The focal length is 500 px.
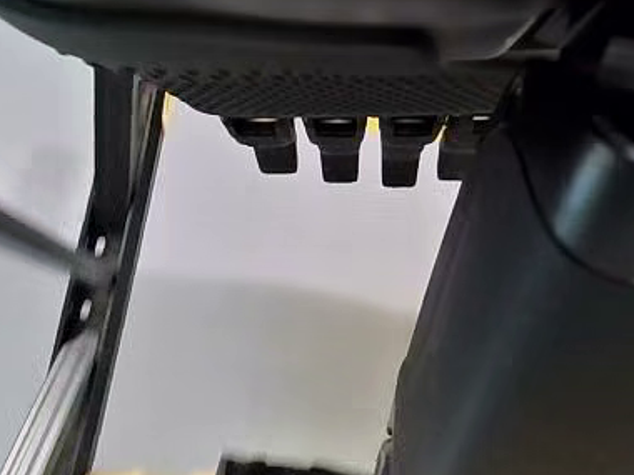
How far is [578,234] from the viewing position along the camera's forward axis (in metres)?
0.058

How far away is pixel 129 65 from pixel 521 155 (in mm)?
53

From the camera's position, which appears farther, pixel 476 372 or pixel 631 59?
pixel 476 372

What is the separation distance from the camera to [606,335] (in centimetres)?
6.1

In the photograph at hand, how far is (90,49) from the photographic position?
66mm

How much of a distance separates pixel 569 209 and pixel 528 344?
20 millimetres

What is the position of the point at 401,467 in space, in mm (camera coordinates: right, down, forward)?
(16, 43, 96)

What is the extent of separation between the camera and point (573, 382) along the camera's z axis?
0.066m

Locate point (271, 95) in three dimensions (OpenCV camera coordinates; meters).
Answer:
(-0.008, -0.024, 0.086)

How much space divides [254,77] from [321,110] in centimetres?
1.5

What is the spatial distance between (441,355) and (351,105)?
4.5 centimetres

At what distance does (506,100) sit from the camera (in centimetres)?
6.7

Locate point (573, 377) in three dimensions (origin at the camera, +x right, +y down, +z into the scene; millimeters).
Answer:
(34, 19, 65)

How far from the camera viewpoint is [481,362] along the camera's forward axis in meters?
0.074

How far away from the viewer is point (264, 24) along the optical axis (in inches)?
2.38

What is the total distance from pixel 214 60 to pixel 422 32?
0.088 feet

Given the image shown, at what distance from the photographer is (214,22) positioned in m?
0.060

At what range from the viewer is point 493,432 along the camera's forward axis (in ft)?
0.248
